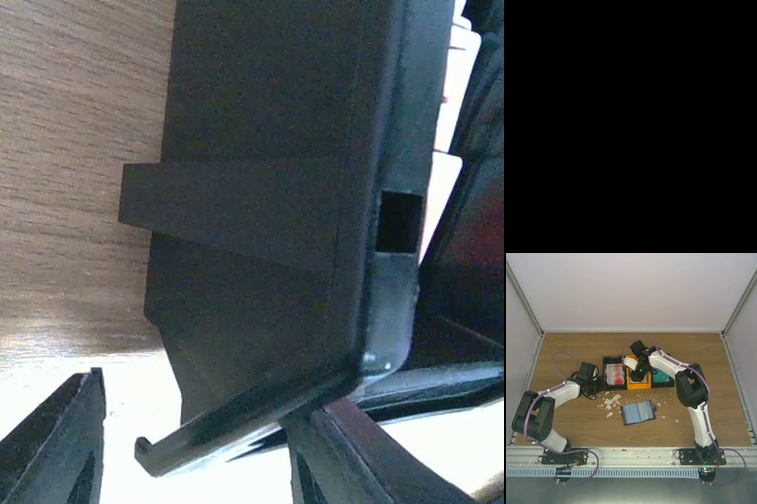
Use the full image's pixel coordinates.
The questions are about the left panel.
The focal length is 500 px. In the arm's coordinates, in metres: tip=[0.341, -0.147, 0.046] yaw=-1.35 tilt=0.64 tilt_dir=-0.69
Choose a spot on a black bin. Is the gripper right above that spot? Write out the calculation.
Black bin: at (293, 108)
Spot straight below the gripper: (194, 402)
Gap right in the image ≈ 0.004 m
Gap up in the image ≈ 0.052 m
Image right, in the arm's axes = (cos(yaw), sin(yaw)) = (cos(-1.35), sin(-1.35)) = (0.219, -0.976)
Image up, in the arm's axes = (-sin(yaw), cos(yaw)) = (0.976, 0.219)
Move = gap right × image right + gap up × image up = 0.004 × (0.219, -0.976) + 0.052 × (0.976, 0.219) = (0.052, 0.007) m
Goal = tip + move = (0.341, -0.147) + (0.052, 0.007) = (0.393, -0.140) m
Length of the move = √(0.052² + 0.007²) = 0.052 m
Lined up (within 0.02 m)? 0.052 ≥ 0.02, so no
